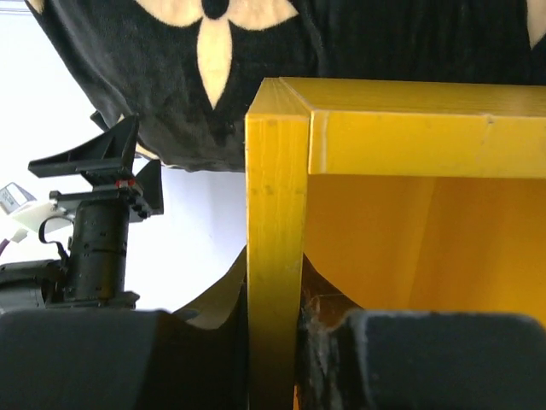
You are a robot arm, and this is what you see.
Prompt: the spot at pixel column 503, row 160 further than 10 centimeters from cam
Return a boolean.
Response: False

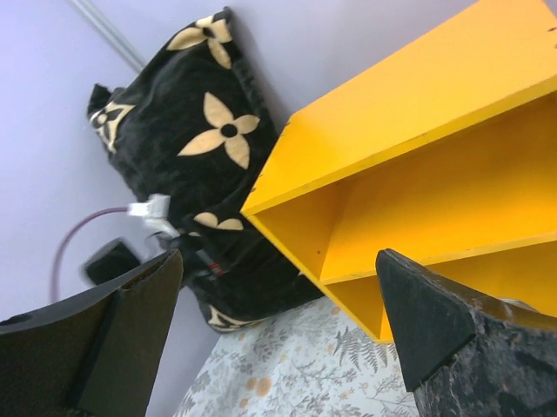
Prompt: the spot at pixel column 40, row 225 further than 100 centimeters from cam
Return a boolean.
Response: False

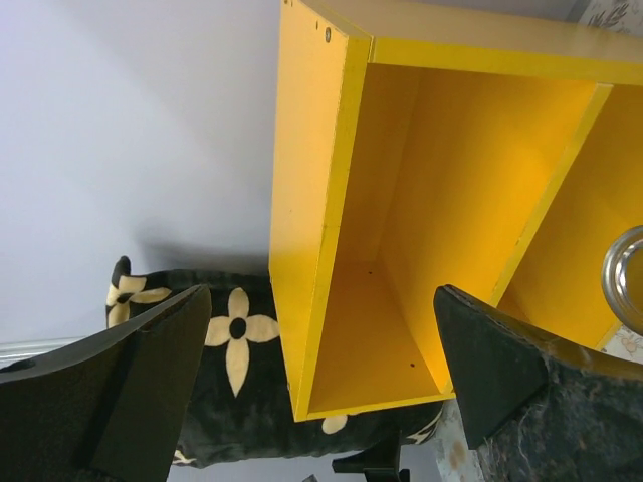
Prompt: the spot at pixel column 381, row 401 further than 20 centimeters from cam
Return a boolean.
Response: True

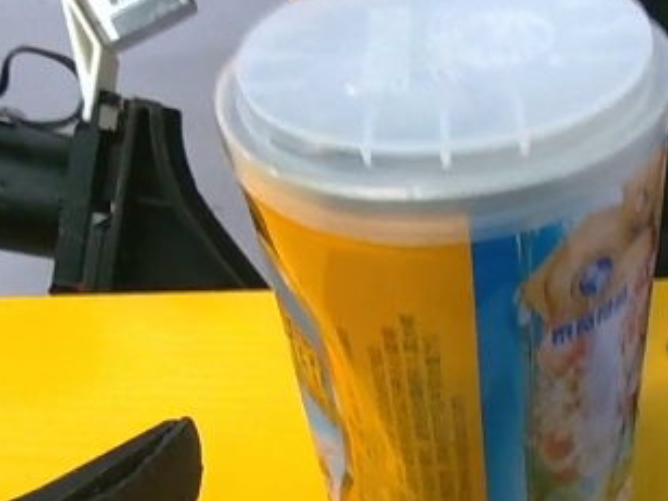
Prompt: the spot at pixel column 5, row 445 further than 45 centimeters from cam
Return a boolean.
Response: False

